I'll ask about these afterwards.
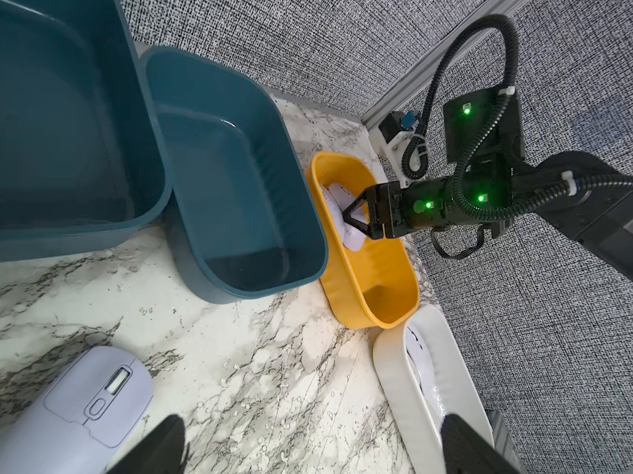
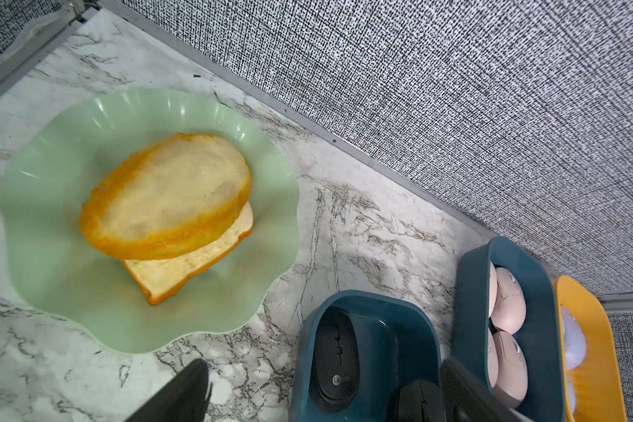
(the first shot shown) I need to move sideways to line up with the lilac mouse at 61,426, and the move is 14.0 centimeters left.
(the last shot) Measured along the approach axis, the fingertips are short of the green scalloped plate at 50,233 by 10.6 centimeters.
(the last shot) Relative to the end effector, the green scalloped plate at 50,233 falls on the left.
